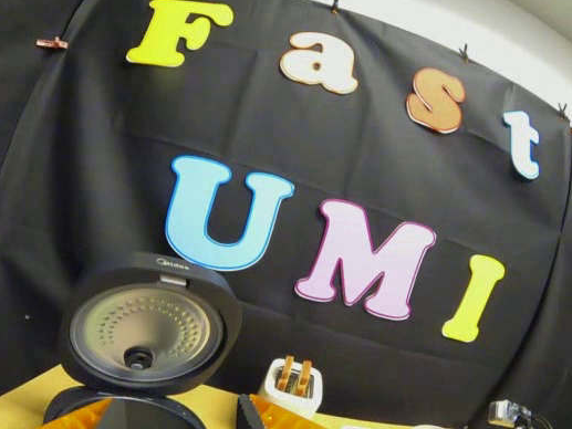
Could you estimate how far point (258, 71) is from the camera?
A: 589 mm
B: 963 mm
B
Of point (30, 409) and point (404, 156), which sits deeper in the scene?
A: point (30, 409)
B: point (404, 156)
B
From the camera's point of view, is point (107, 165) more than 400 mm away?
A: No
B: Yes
B
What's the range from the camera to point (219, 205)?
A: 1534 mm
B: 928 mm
B
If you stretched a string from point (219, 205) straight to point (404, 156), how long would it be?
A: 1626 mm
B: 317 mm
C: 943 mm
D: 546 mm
D
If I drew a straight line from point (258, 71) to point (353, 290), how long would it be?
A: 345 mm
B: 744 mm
B
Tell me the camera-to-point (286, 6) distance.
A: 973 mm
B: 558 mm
A
